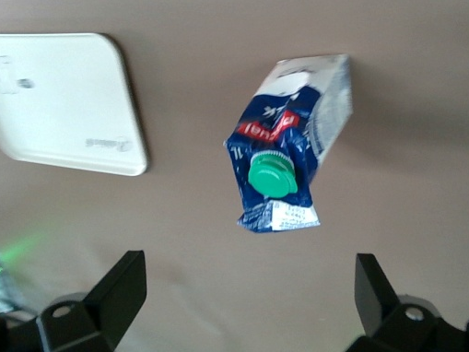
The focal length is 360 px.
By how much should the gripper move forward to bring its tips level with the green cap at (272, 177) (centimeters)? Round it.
6 cm
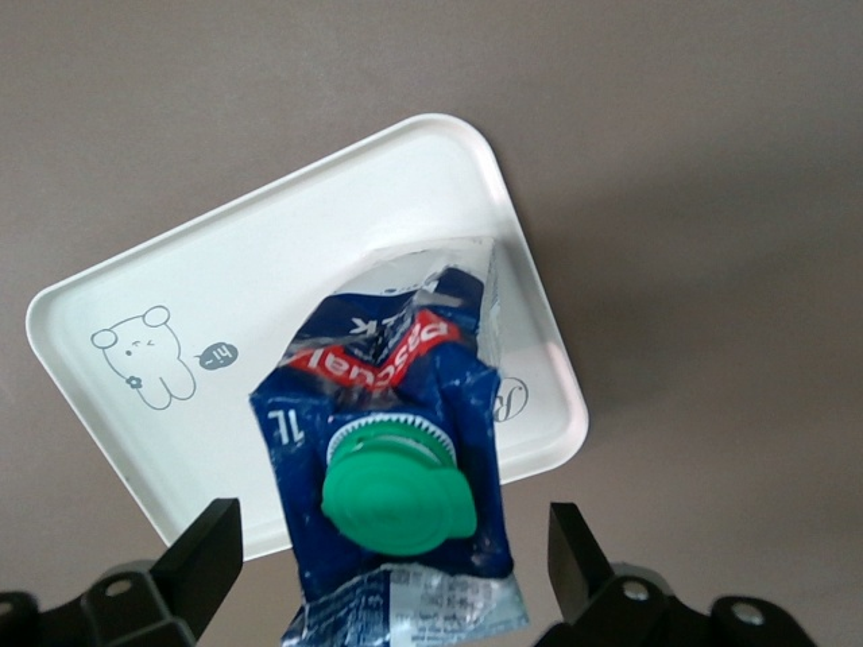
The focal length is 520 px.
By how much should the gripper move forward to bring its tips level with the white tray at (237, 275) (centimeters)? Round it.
15 cm
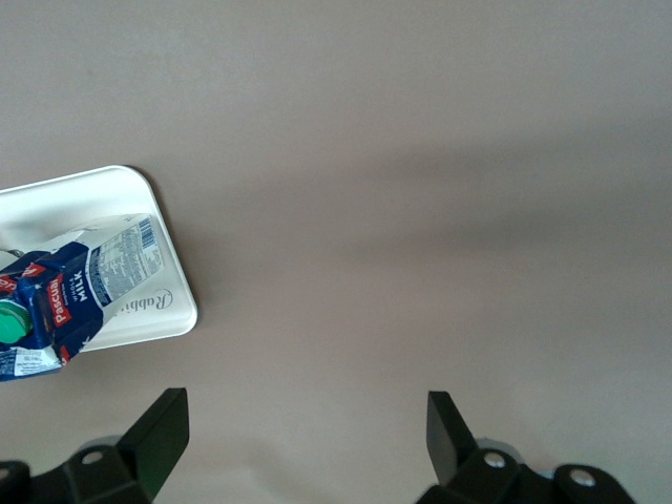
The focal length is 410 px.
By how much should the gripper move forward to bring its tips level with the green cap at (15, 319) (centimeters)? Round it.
14 cm
